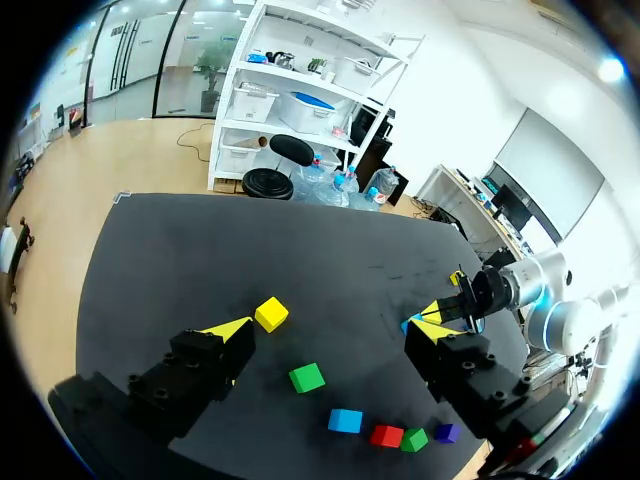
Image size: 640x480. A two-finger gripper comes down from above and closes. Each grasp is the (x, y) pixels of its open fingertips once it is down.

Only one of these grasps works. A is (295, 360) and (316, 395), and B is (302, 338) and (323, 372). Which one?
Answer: A

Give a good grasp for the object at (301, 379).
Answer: [[284, 386], [321, 372]]

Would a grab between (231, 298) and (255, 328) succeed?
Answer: No

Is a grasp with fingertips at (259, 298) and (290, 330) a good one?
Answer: Yes

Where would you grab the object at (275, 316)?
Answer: [[256, 304], [283, 331]]

